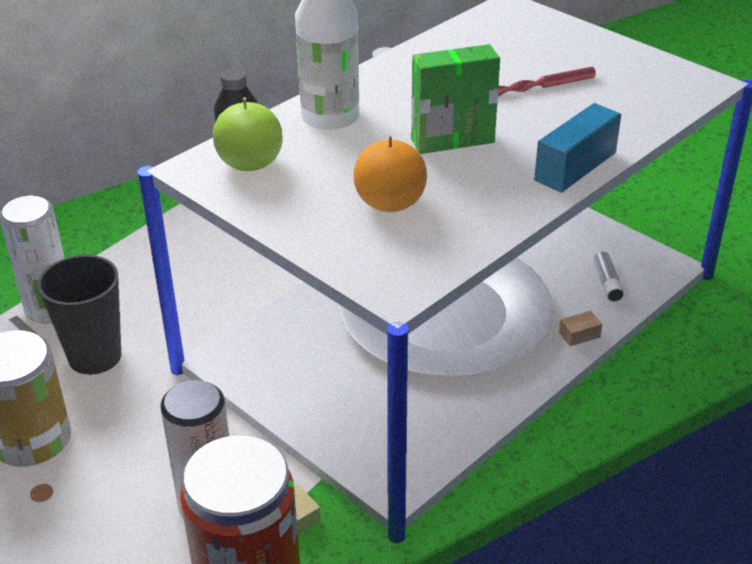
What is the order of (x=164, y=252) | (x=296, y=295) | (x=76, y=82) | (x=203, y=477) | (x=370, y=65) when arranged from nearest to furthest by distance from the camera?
(x=203, y=477), (x=164, y=252), (x=370, y=65), (x=296, y=295), (x=76, y=82)

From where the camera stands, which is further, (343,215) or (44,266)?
(44,266)

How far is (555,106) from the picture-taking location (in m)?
1.106

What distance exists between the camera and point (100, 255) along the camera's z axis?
4.355ft

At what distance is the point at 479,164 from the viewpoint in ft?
3.379

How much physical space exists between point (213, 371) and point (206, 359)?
0.067 feet

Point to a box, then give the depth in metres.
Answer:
(454, 98), 1.015 metres

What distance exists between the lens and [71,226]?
1.372 meters

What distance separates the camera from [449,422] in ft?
3.606

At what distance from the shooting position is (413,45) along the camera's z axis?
120.4 cm

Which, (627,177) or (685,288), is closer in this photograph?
(627,177)

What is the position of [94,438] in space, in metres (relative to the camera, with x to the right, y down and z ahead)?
(-0.269, 0.149, 1.105)

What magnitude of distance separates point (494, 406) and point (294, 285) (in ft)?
0.947

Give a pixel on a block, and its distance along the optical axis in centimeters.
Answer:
(577, 147), 97.7 centimeters

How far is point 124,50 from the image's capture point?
4.935 feet

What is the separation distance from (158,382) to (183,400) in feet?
0.718

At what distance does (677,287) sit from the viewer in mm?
1253

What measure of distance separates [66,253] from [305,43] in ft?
1.498

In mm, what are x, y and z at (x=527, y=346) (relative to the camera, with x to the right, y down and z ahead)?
(152, 64, 1160)
